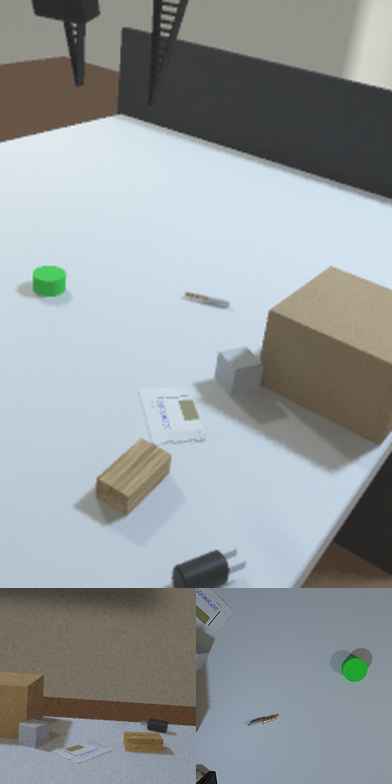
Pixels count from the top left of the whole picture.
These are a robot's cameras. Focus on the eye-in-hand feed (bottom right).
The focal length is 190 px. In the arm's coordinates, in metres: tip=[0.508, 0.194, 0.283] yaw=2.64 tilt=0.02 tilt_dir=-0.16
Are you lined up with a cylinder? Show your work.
Cylinder: at (354, 669)
Where the gripper would land: (307, 671)
Gap right in the picture: about 0.081 m
Gap up in the picture: about 0.010 m
Picture right, in the arm's axes = (cos(yaw), sin(yaw)) = (cos(2.64), sin(2.64)) = (-0.877, 0.481)
Picture up, in the arm's axes = (-sin(yaw), cos(yaw)) = (-0.481, -0.877)
Move = gap right * picture right + gap up * picture up = 0.081 * (-0.877, 0.481) + 0.010 * (-0.481, -0.877) = (-0.076, 0.030) m
Target = tip + move = (0.508, 0.194) + (-0.076, 0.030) = (0.432, 0.224) m
Length of the move = sqrt((-0.076)^2 + 0.030^2) = 0.082 m
Lined up (within 0.02 m)? 0.082 >= 0.02, so no
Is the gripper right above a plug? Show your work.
Plug: at (261, 722)
Where the gripper would land: (307, 671)
Gap right in the picture: about -0.093 m
Gap up in the picture: about -0.103 m
Picture right, in the arm's axes = (cos(yaw), sin(yaw)) = (cos(2.64), sin(2.64)) = (-0.877, 0.481)
Picture up, in the arm's axes = (-sin(yaw), cos(yaw)) = (-0.481, -0.877)
Move = gap right * picture right + gap up * picture up = -0.093 * (-0.877, 0.481) + (-0.103) * (-0.481, -0.877) = (0.131, 0.046) m
Target = tip + move = (0.508, 0.194) + (0.131, 0.046) = (0.639, 0.240) m
Length of the move = sqrt(0.131^2 + 0.046^2) = 0.139 m
Lined up (within 0.02 m)? 0.139 >= 0.02, so no
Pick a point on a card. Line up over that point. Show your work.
Card: at (206, 606)
Where the gripper would land: (307, 671)
Gap right in the picture: about -0.179 m
Gap up in the picture: about 0.113 m
Picture right, in the arm's axes = (cos(yaw), sin(yaw)) = (cos(2.64), sin(2.64)) = (-0.877, 0.481)
Picture up, in the arm's axes = (-sin(yaw), cos(yaw)) = (-0.481, -0.877)
Move = gap right * picture right + gap up * picture up = -0.179 * (-0.877, 0.481) + 0.113 * (-0.481, -0.877) = (0.103, -0.185) m
Target = tip + move = (0.508, 0.194) + (0.103, -0.185) = (0.611, 0.009) m
Length of the move = sqrt(0.103^2 + (-0.185)^2) = 0.212 m
Lined up already (within 0.02 m)? 0.212 >= 0.02, so no
